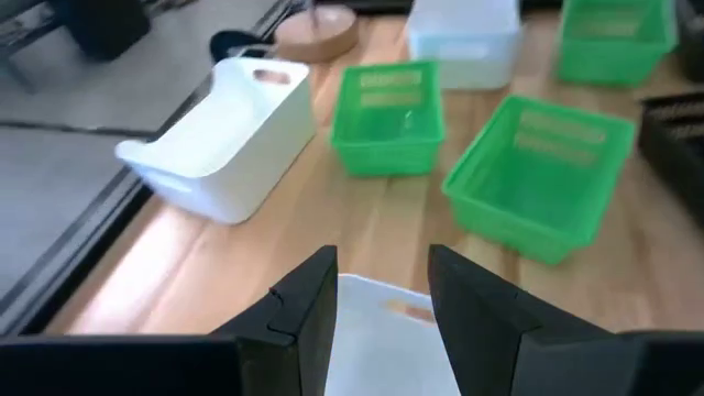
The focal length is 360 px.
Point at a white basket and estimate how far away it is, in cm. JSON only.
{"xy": [228, 185], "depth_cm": 33.6}
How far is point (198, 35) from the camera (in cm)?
305.8
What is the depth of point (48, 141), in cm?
231.3
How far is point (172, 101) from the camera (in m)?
2.393
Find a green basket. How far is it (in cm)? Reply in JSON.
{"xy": [529, 183], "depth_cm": 35.6}
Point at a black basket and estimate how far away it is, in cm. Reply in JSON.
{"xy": [671, 142], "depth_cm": 31.4}
